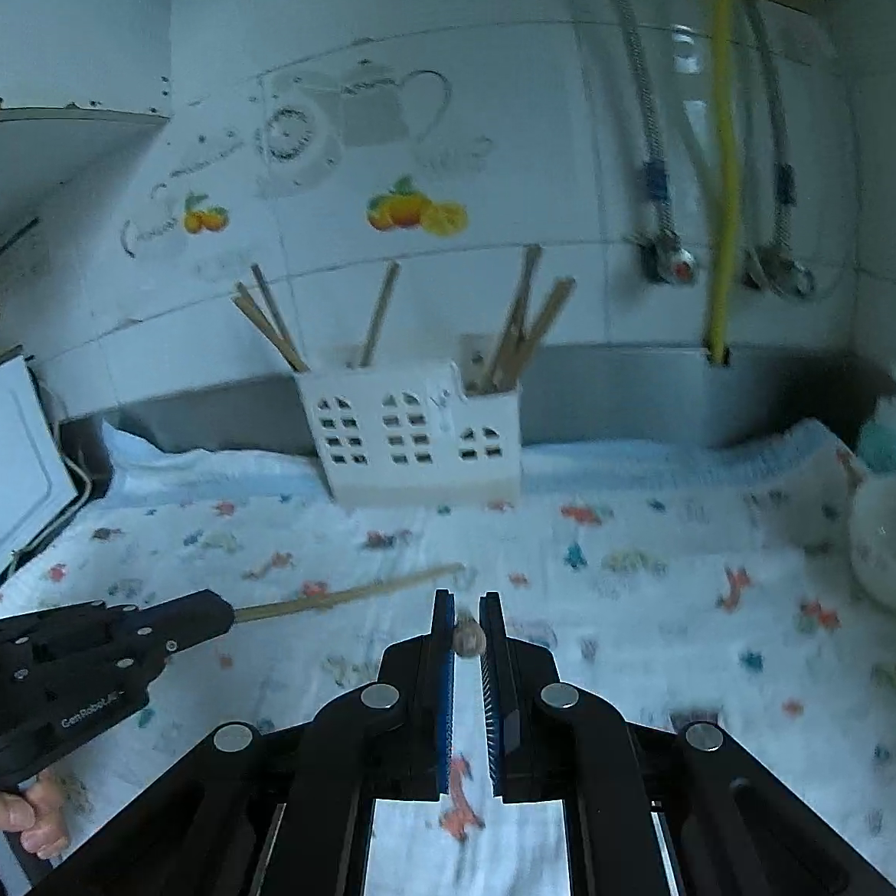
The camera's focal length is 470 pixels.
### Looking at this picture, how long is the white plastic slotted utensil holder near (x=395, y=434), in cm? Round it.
19

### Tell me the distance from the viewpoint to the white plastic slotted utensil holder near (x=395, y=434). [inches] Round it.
16

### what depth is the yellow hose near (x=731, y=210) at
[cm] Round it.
34

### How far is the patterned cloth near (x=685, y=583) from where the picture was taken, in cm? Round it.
31

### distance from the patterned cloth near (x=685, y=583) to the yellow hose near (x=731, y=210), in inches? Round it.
14

